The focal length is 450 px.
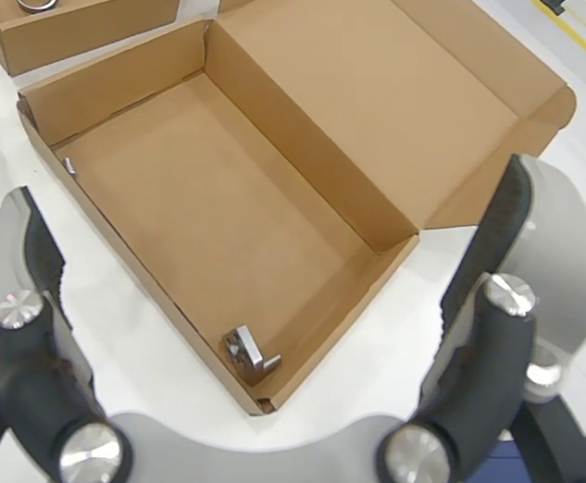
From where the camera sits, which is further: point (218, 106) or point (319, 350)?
point (218, 106)

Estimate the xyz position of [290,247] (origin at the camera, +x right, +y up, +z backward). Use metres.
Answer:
(0.004, -0.004, -0.452)

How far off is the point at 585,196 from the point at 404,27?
1.589m

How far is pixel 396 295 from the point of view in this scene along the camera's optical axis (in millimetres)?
478

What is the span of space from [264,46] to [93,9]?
18.1 centimetres

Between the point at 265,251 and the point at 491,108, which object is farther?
the point at 491,108

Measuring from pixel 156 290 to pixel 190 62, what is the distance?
0.266 m

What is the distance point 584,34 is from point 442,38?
2.450 m

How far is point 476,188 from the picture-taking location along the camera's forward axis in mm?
445

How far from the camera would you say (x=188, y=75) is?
0.477 m

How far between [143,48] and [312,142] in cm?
19.3

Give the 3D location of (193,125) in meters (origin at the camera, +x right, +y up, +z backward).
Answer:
(-0.099, 0.125, -0.460)

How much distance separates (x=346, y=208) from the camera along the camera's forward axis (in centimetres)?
47.1

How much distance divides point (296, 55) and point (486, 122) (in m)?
0.221

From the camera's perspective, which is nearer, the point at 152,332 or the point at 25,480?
the point at 25,480

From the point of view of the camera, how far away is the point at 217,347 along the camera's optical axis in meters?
0.393

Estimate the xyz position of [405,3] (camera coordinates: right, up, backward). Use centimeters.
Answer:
(14.4, 28.8, -50.8)

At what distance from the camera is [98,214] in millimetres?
338

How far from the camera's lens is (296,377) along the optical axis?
1.115 feet

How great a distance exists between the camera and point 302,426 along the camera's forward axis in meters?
0.402

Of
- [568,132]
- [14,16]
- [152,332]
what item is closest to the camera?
[152,332]

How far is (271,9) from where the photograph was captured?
465mm

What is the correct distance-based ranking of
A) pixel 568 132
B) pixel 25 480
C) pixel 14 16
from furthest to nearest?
pixel 568 132 → pixel 14 16 → pixel 25 480
